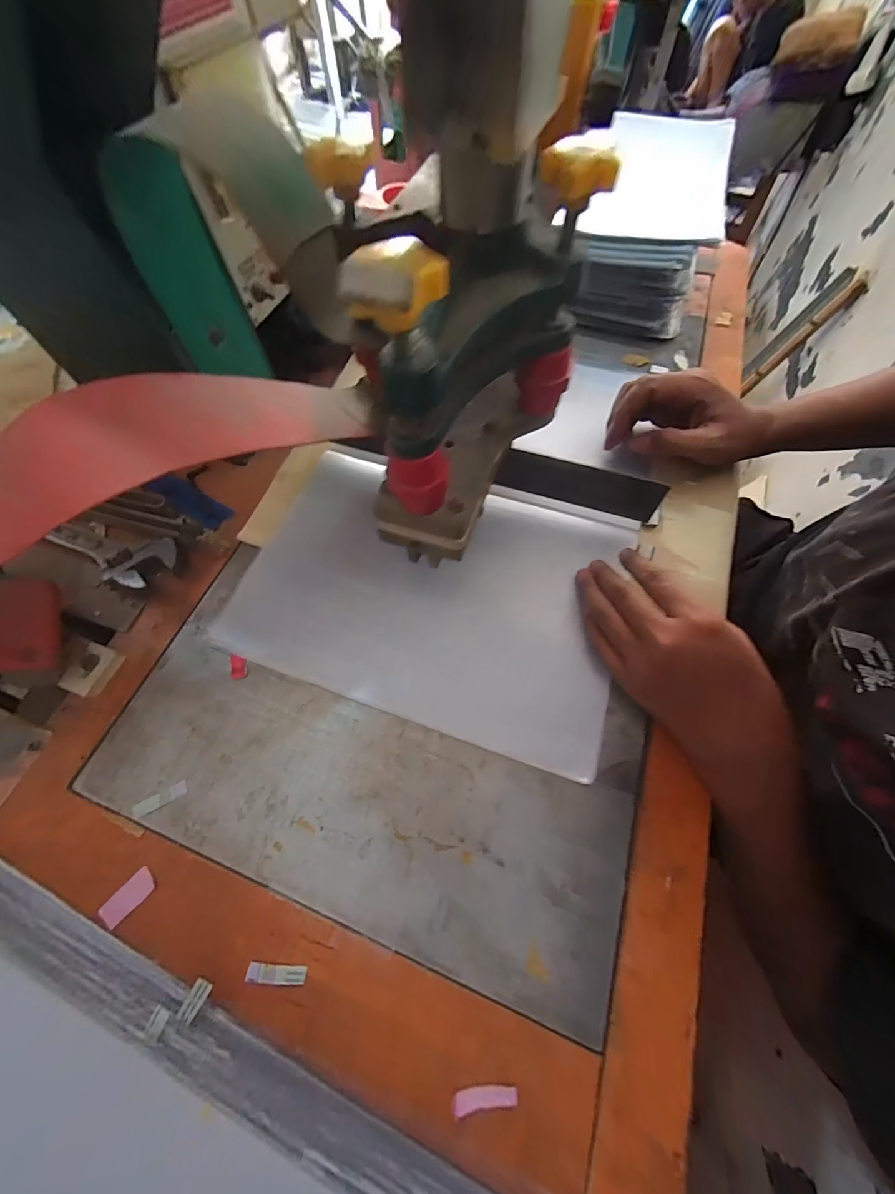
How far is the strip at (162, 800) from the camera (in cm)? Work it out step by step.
Opposite edges: (131, 816), (186, 784)
Real size ≈ 4.7 cm
Size in the image = √((186 − 131)² + (816 − 784)²) = 64 px
Focal length ≈ 380 px
Distance = focal length × real size ÷ size in the image = 380 × 4.7 ÷ 64 = 27.9 cm
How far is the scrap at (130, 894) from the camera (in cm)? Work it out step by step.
Opposite edges: (101, 924), (152, 874)
Real size ≈ 4.8 cm
Size in the image = √((152 − 101)² + (924 − 874)²) = 71 px
Distance = focal length × real size ÷ size in the image = 380 × 4.8 ÷ 71 = 25.7 cm
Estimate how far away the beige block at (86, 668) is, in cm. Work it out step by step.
Opposite edges: (68, 645), (121, 663)
Real size ≈ 4.7 cm
Size in the image = √((121 − 68)² + (663 − 645)²) = 56 px
Distance = focal length × real size ÷ size in the image = 380 × 4.7 ÷ 56 = 31.9 cm
